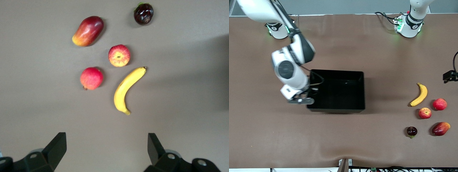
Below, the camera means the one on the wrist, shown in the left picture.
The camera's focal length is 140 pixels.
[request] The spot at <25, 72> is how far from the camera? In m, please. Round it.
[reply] Depth: 0.56 m.
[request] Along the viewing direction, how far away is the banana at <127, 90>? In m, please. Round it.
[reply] I'd say 0.50 m.
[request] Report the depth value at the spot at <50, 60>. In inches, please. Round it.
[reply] 21 in from the camera.
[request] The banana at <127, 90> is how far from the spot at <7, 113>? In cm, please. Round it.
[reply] About 54 cm, straight-line.
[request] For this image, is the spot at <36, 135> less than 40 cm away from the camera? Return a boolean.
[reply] false
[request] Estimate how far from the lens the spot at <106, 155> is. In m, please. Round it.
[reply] About 0.61 m.
